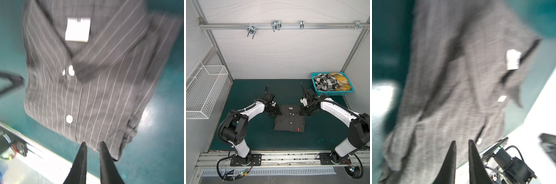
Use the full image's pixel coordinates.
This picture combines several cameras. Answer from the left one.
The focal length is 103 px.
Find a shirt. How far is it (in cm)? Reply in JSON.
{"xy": [92, 87], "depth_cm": 15.1}
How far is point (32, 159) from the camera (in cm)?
38.9
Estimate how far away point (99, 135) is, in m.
0.17
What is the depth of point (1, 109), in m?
0.38
